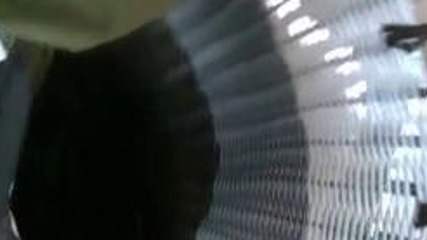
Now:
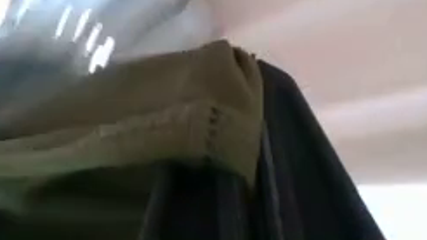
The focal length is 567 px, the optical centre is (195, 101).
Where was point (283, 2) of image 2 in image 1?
out of view
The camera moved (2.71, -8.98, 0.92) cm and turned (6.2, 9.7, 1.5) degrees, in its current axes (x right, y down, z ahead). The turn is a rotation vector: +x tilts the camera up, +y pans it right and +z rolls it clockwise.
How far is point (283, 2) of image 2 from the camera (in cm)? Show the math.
Match in image 1: out of view, so can't triangulate
Estimated depth ≈ 71.6 cm
